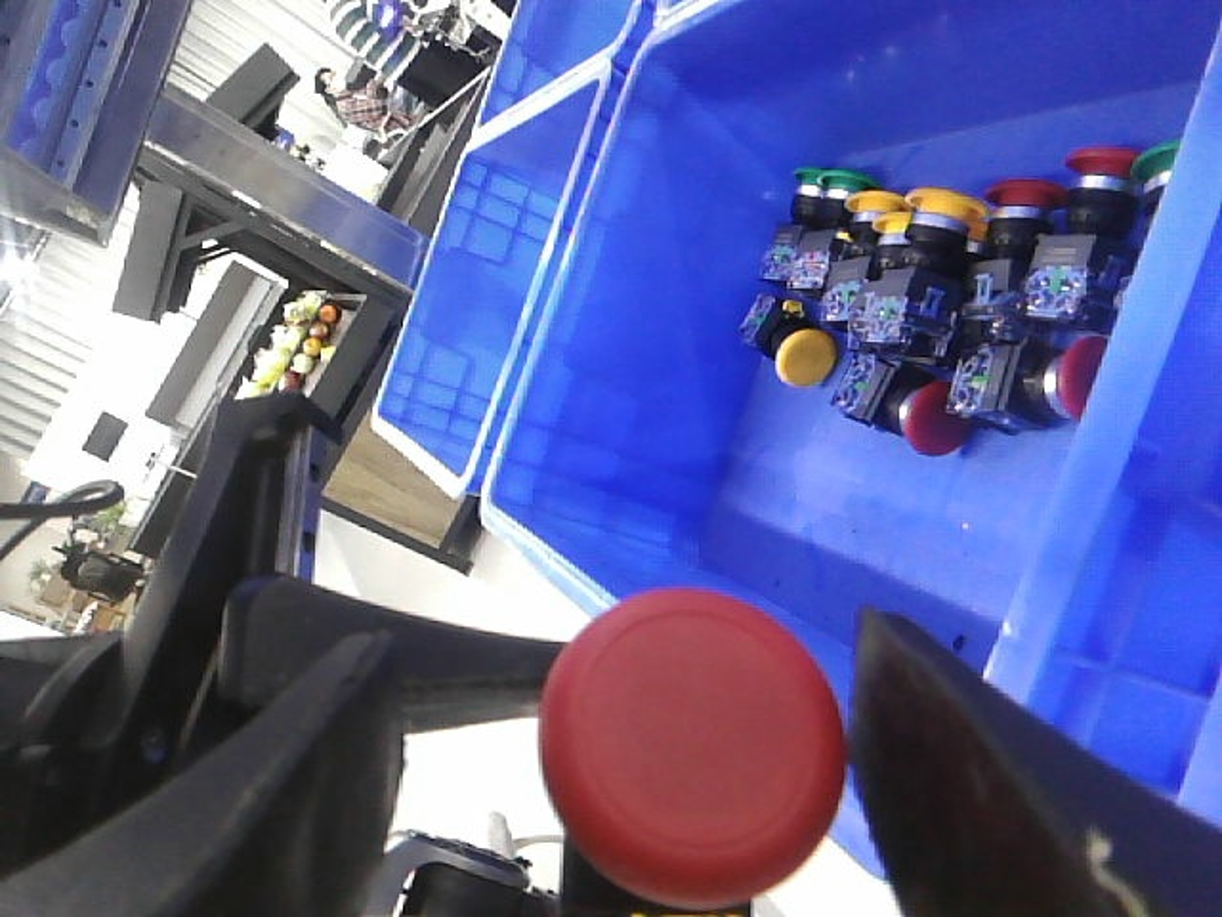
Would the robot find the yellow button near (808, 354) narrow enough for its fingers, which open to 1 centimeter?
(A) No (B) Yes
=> A
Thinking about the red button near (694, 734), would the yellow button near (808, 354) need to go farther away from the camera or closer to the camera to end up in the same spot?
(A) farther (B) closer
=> B
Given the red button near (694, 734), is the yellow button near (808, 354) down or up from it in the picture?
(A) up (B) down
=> A
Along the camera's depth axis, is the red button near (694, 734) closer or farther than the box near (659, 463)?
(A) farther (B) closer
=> B
